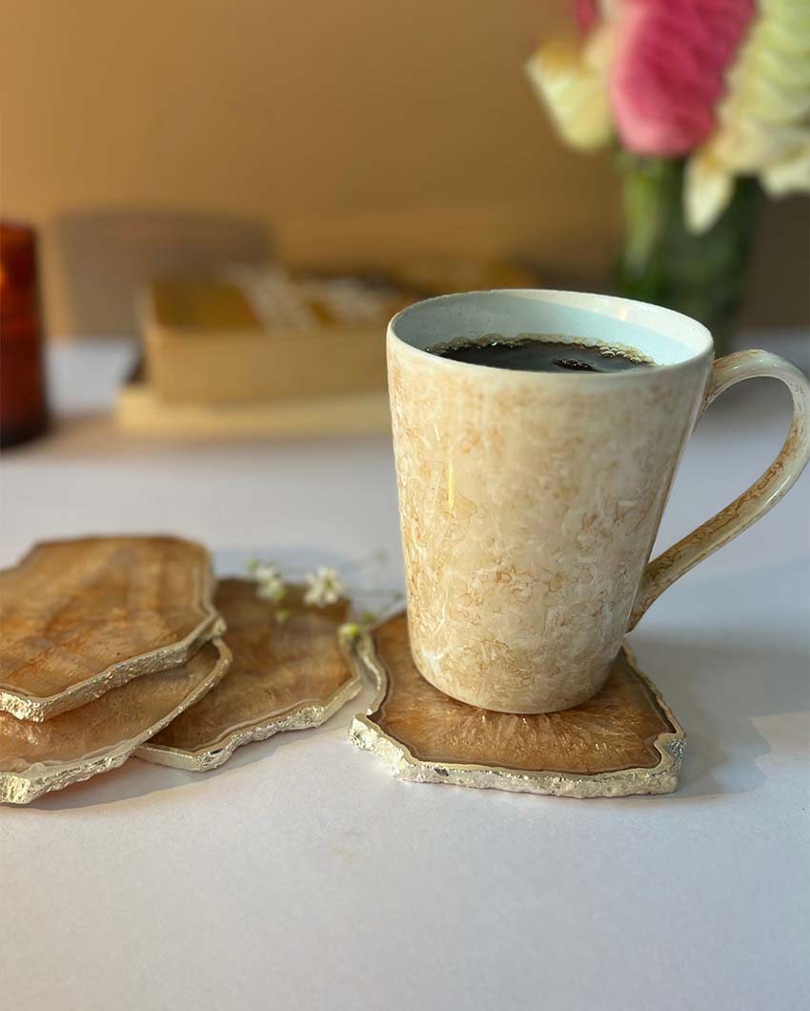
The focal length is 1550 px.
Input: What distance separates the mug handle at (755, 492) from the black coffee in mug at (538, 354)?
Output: Straight line: 7.5 cm.
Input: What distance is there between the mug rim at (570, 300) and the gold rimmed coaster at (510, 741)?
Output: I get 13.3 cm.
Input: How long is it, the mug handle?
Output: Around 9.1 cm long.
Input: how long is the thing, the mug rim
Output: Best guess, 9.4 cm.
